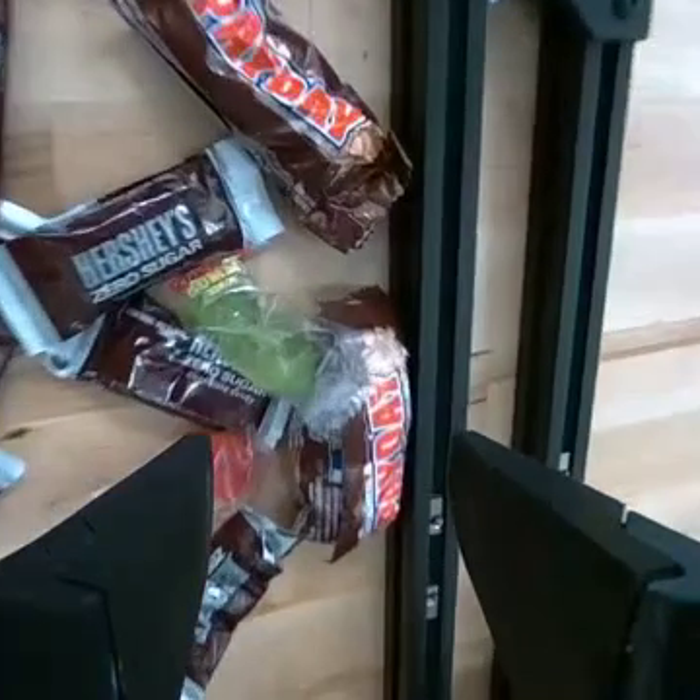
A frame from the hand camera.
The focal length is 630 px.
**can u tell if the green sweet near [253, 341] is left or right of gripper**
left

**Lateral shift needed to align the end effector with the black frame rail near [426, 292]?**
1.4 in to the right

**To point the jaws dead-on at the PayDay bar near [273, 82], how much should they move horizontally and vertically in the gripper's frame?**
0.5 in to the left, 2.5 in up

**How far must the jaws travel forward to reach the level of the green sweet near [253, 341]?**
2.9 in

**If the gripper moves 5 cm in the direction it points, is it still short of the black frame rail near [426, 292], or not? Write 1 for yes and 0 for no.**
1

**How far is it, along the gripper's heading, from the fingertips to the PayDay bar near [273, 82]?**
3.1 in

